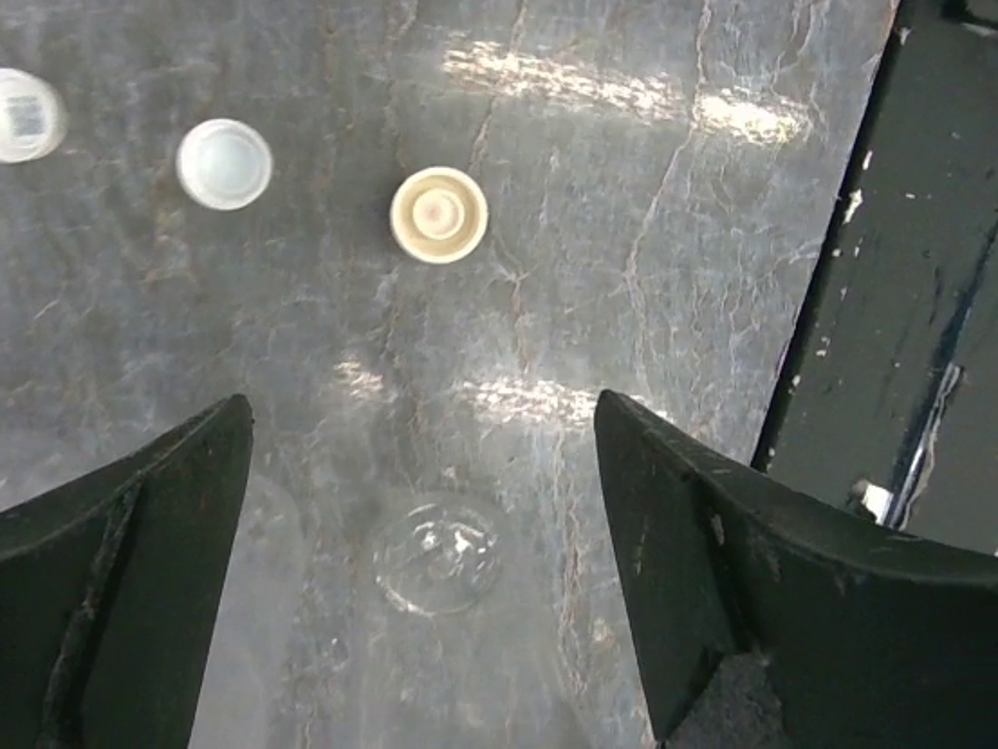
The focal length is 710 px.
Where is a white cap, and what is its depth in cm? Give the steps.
Pixel: (224, 161)
Endpoints: (177, 165), (271, 165)
Apparent span = 271 - 177 = 94 px
Real span ≈ 3.2 cm
Depth = focal length × real span / apparent span = 710 × 3.2 / 94 = 24.2 cm
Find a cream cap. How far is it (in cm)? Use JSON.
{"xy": [439, 215], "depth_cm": 24.4}
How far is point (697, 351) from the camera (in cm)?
28.4
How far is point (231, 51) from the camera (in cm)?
24.9
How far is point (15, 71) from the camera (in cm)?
24.0
